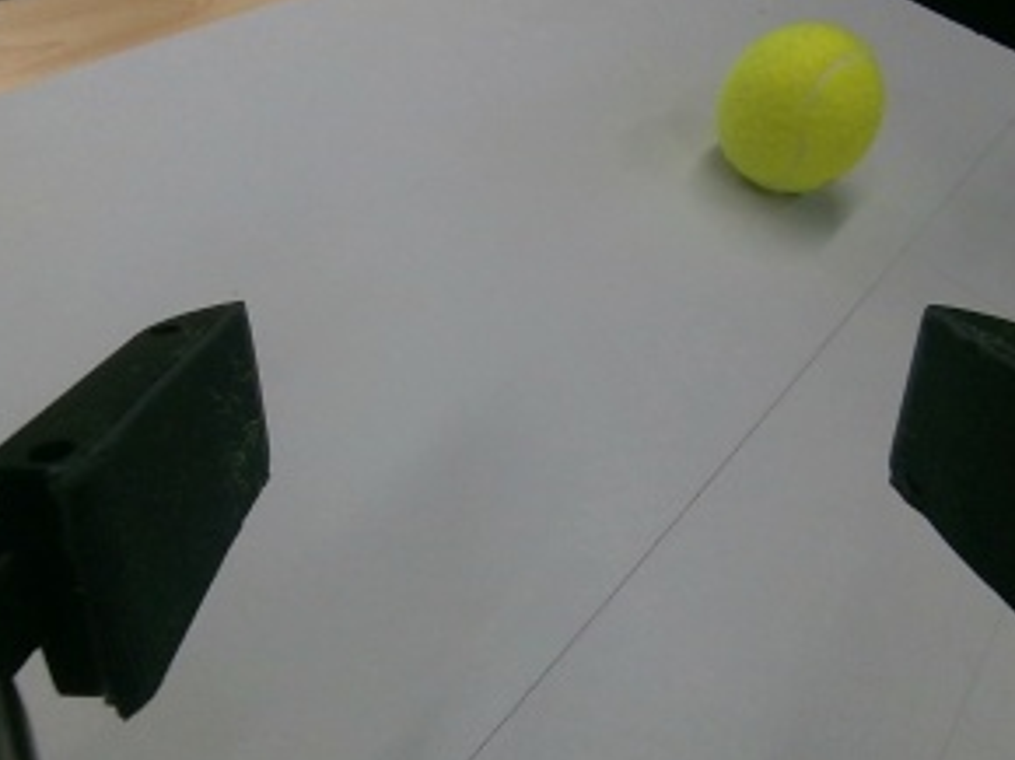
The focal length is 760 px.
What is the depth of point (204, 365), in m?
0.085
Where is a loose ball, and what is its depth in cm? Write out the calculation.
Pixel: (799, 106)
Opposite edges: (715, 108), (883, 108)
Size in the image = 883 − 715 = 168 px
Actual size ≈ 6.5 cm
Distance = focal length × actual size ÷ size in the image = 760 × 6.5 ÷ 168 = 29.4 cm
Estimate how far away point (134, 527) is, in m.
0.071
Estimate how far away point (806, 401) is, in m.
0.267
